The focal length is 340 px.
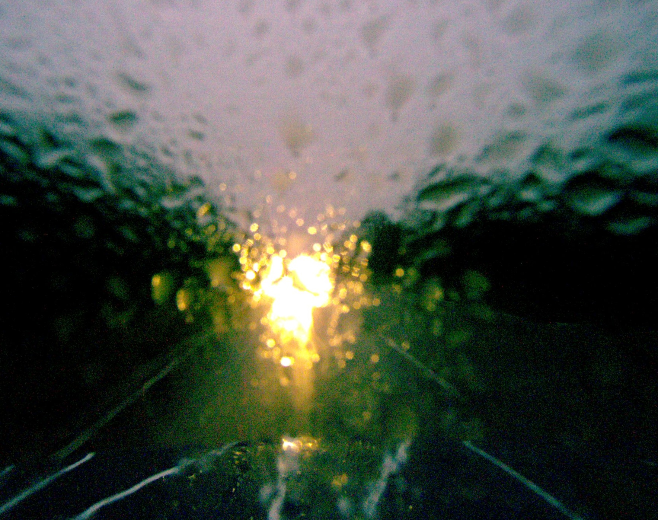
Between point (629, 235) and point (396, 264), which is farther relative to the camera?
point (396, 264)

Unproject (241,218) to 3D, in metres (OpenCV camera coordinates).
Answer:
(-13.48, -6.18, 50.41)

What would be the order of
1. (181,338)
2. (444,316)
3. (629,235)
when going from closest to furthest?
1. (181,338)
2. (444,316)
3. (629,235)

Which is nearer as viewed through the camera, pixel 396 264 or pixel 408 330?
pixel 408 330

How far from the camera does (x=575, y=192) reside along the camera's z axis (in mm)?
15028

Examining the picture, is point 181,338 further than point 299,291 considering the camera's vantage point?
No

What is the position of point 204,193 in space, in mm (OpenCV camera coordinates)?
(-12932, -6827, 33966)

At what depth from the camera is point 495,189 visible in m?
22.1

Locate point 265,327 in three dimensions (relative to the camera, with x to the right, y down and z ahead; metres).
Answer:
(-1.78, 1.86, 9.10)

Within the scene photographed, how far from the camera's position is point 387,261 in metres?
39.5

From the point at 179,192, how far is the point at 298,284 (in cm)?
1369

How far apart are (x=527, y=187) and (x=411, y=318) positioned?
41.5 feet

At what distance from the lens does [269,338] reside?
774cm

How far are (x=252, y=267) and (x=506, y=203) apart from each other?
3599 centimetres

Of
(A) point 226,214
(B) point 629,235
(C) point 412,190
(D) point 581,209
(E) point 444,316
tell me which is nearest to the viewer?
(E) point 444,316

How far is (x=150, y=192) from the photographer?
74.4ft

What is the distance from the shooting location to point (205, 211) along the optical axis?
33.5 meters

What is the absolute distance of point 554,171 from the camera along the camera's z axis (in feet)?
61.4

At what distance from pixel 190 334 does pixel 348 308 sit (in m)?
6.17

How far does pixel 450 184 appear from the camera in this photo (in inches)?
1092

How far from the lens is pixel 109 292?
1265 cm

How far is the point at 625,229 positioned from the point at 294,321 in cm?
1073

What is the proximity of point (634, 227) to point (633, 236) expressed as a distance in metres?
1.50
